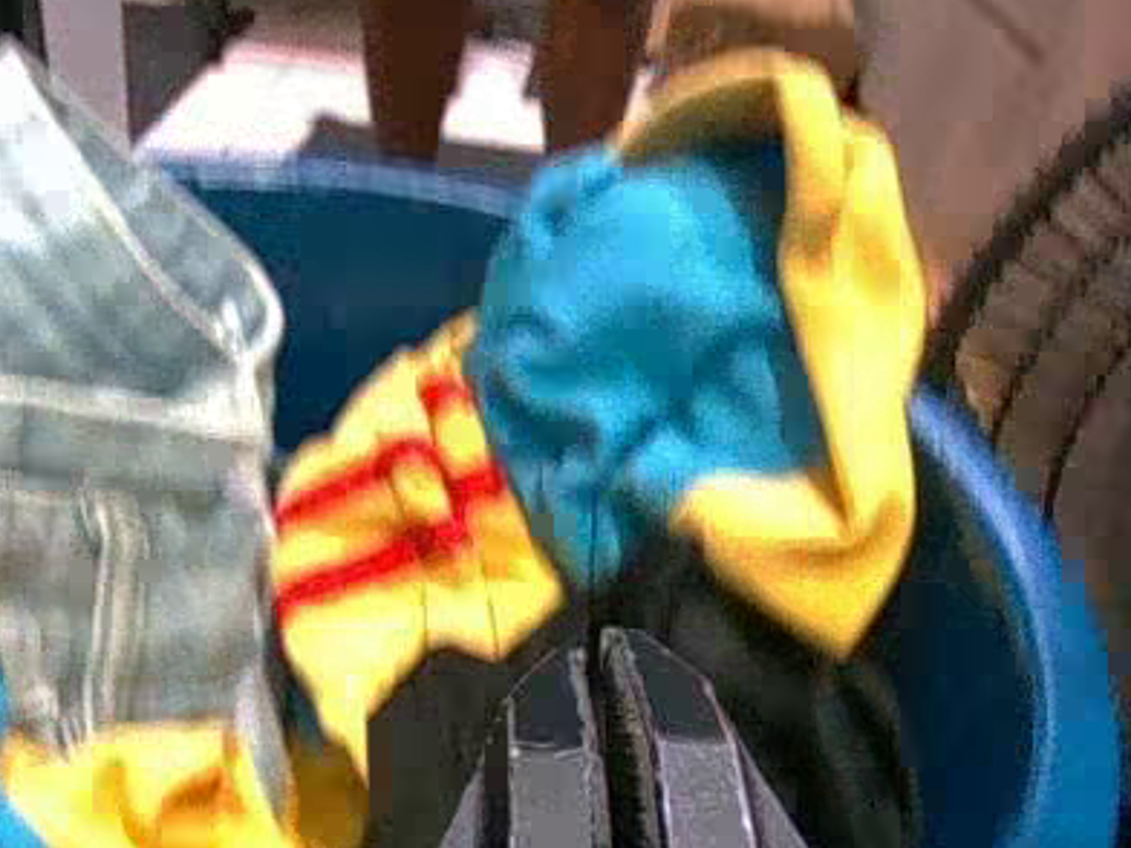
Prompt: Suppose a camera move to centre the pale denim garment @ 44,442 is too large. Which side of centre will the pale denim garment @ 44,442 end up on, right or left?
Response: Right

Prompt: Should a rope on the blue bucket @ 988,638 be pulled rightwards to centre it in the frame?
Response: No

